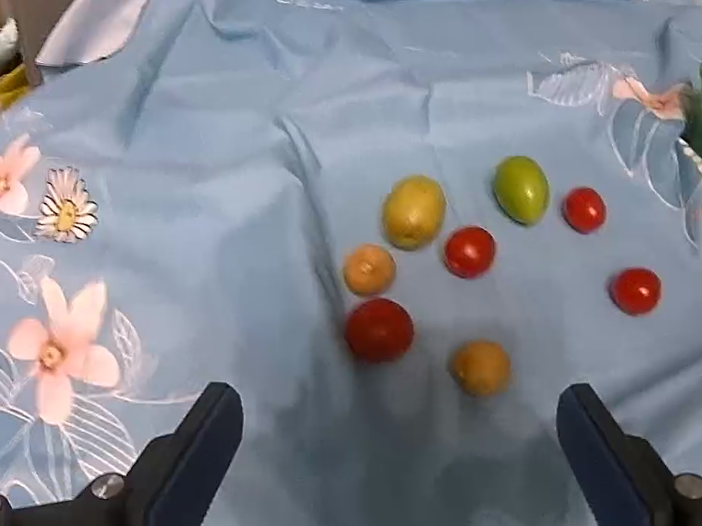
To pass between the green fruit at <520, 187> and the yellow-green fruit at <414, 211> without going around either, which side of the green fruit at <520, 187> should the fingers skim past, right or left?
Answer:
Left.
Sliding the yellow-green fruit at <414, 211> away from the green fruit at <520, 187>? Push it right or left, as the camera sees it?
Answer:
Left.
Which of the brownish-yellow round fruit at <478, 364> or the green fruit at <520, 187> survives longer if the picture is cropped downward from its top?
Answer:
The brownish-yellow round fruit.
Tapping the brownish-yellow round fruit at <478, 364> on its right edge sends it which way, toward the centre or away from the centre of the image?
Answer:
Toward the centre.
